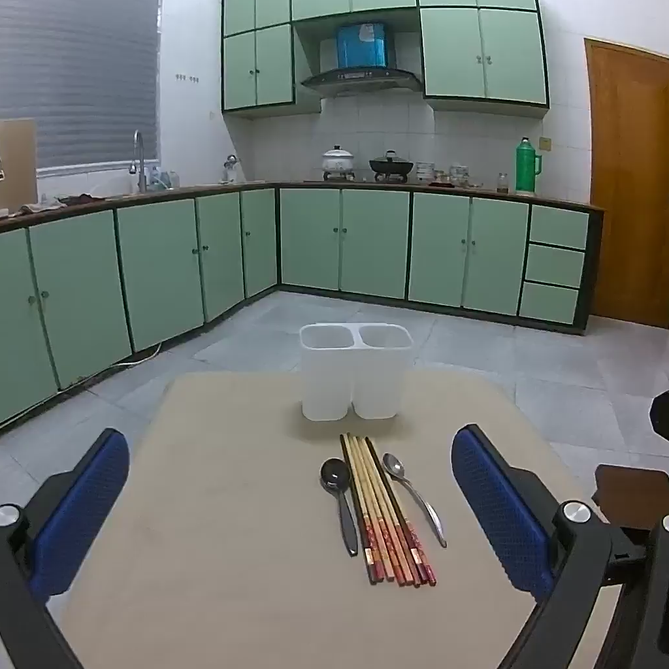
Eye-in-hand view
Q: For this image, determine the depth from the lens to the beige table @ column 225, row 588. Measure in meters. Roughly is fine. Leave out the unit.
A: 0.30
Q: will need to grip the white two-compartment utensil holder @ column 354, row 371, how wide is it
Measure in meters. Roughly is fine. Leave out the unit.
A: 0.14
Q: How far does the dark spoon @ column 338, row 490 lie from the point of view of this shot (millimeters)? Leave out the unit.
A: 418
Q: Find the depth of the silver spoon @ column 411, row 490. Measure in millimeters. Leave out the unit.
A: 412
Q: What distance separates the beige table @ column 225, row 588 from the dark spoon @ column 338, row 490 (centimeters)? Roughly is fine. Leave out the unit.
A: 17
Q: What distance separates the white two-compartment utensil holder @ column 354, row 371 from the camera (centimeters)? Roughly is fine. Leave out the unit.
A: 52
